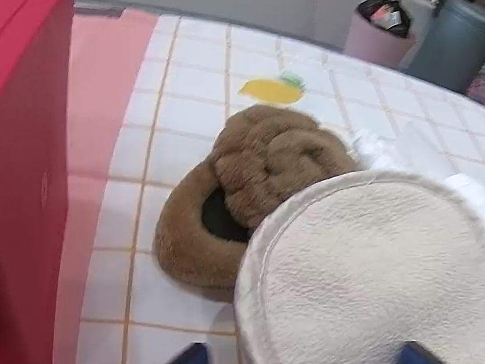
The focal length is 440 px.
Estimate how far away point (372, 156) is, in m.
0.242
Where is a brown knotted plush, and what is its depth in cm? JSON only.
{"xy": [268, 153], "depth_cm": 19.7}
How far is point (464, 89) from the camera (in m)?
1.491
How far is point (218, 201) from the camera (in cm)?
20.8
